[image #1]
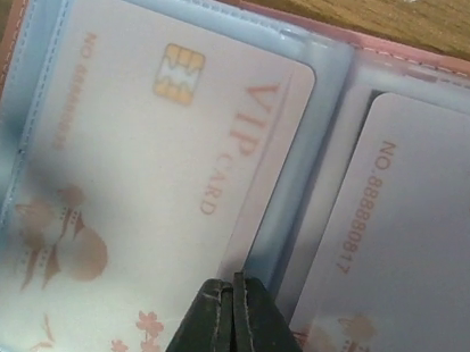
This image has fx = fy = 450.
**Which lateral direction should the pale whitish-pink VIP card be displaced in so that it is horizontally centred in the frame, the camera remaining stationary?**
right

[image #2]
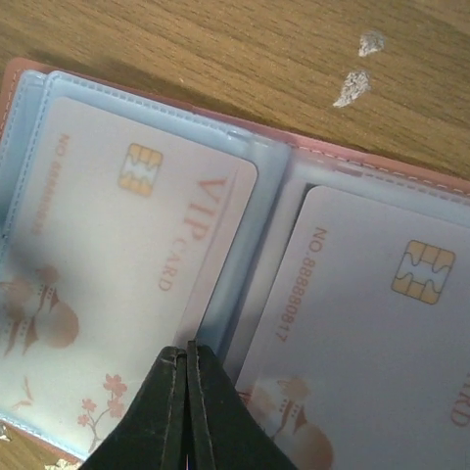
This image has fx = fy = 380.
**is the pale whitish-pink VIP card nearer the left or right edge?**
left

